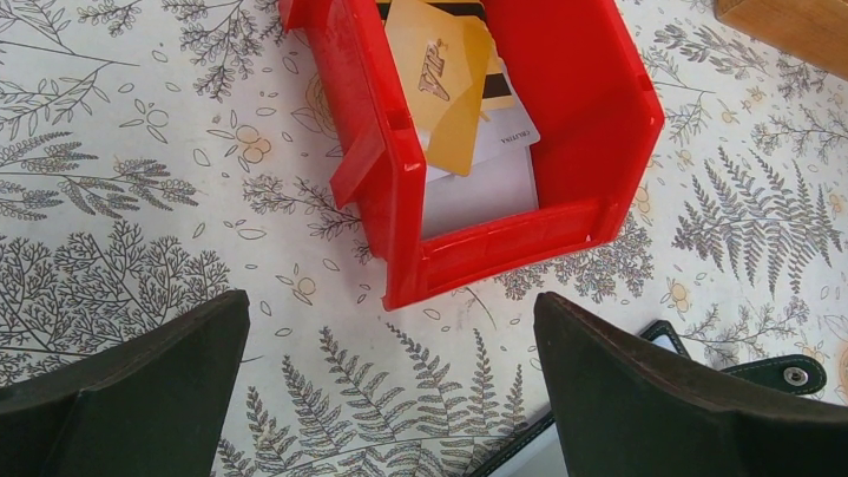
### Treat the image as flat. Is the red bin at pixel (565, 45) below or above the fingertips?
Above.

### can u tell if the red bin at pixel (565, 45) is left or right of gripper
Right.

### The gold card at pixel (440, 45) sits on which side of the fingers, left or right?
Right.

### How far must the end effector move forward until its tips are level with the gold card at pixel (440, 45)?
About 0.147 metres.

